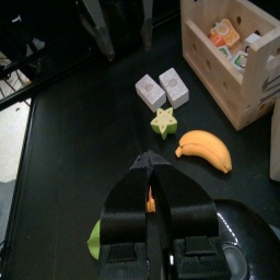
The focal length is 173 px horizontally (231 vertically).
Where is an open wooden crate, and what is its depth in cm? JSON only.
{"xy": [235, 55], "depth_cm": 33.9}
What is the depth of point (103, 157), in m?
0.361
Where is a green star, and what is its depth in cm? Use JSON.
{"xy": [165, 120], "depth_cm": 32.2}
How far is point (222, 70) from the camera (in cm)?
29.5
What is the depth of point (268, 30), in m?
0.308
